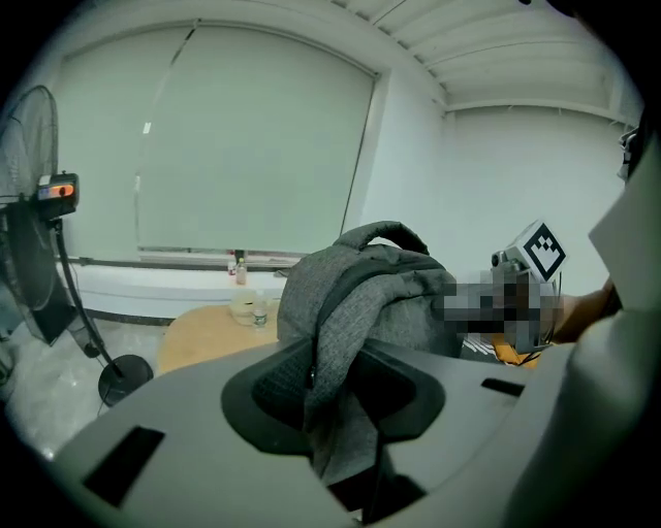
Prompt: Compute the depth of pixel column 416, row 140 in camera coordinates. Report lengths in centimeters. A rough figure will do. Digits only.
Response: 151

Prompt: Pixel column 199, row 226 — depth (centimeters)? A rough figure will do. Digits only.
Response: 110

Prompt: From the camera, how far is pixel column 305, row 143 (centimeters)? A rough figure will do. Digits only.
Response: 125

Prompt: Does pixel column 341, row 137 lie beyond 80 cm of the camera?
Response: yes

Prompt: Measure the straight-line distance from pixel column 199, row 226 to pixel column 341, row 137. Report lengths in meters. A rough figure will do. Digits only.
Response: 1.61

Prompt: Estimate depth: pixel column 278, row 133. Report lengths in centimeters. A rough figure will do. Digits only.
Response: 111

